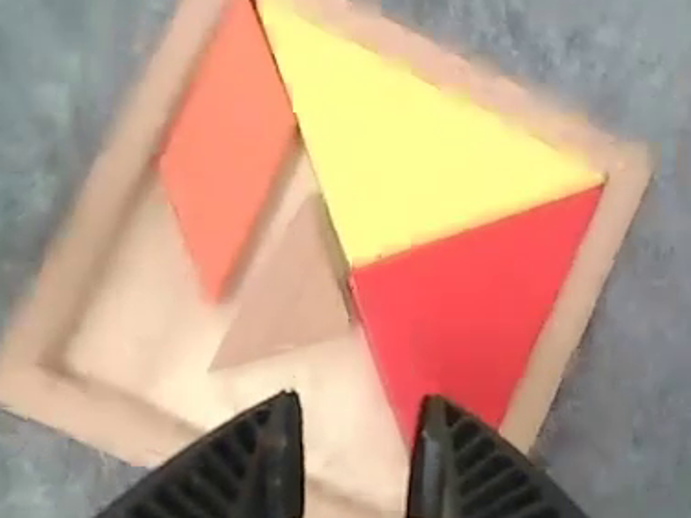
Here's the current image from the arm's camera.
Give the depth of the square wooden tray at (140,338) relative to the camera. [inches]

7.8 inches

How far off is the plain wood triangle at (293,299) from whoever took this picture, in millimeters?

197 millimeters

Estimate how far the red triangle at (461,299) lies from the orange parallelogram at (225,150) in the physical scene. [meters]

0.066 meters

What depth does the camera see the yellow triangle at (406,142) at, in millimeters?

201 millimeters

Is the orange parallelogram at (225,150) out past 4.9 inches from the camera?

Yes

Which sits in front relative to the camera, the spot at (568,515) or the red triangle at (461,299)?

The spot at (568,515)

